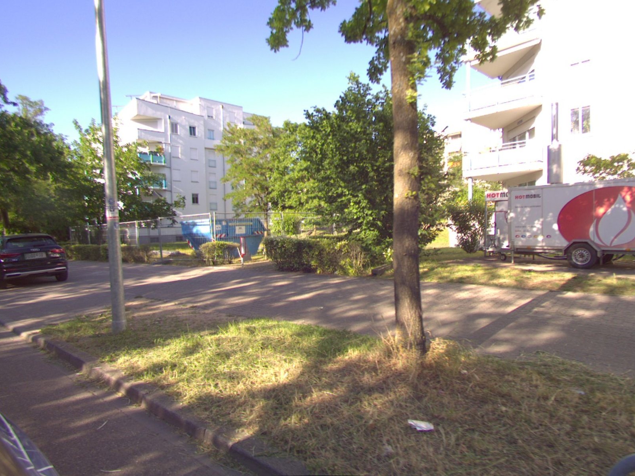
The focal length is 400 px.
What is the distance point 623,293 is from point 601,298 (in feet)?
2.88

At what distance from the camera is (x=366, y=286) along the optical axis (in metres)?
8.52

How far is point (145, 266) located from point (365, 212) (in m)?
11.1

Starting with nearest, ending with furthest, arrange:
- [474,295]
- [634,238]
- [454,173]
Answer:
[474,295], [634,238], [454,173]

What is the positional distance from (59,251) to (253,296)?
8.03 meters

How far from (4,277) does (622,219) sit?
1623 centimetres

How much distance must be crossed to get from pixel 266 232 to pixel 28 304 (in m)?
11.6

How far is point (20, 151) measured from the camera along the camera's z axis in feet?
67.7

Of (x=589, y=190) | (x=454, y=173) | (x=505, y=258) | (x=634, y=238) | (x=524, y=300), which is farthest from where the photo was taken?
(x=505, y=258)

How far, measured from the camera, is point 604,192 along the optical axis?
920cm

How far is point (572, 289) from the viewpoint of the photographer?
283 inches

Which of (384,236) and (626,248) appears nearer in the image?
(626,248)

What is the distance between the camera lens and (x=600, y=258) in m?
9.20

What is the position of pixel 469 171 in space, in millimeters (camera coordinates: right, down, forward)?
(7336, -3124, 18938)

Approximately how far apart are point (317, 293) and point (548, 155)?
288 inches

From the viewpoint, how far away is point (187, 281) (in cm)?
1124

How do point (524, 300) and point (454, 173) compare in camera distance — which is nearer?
point (524, 300)

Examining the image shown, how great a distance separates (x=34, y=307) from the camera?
887 cm

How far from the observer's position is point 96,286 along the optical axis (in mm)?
11487

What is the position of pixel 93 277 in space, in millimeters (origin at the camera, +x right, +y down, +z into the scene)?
(-7942, 1341, 14236)

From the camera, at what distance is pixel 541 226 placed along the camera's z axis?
10257 millimetres

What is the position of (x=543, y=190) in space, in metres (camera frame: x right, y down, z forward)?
(5.89, -1.19, 10.15)

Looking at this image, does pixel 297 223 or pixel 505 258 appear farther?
pixel 297 223
